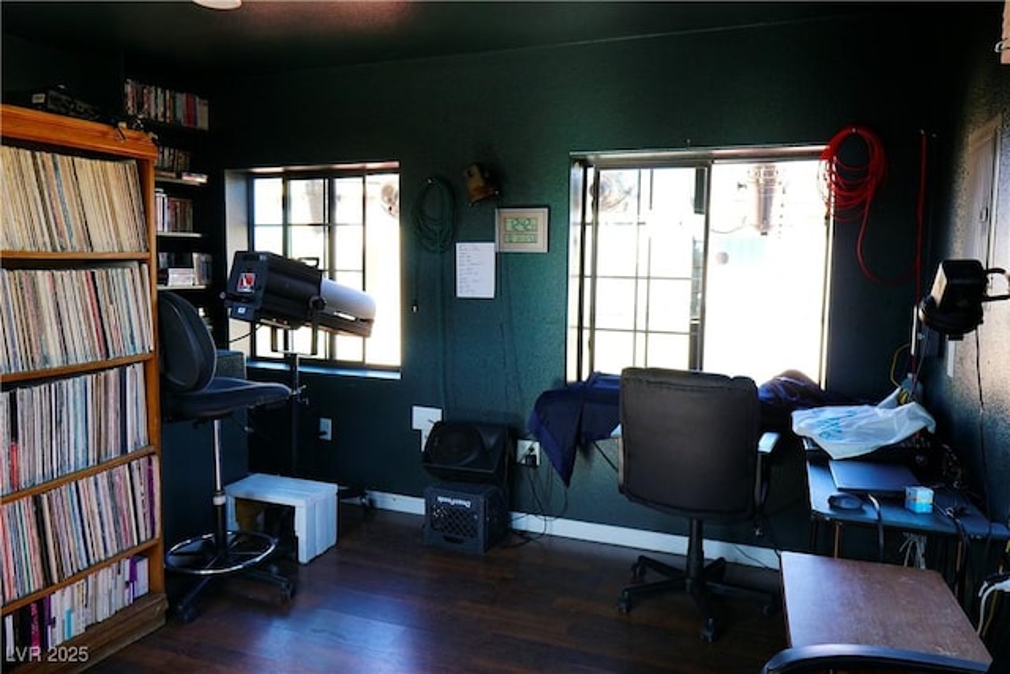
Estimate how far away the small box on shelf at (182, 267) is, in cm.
420.7
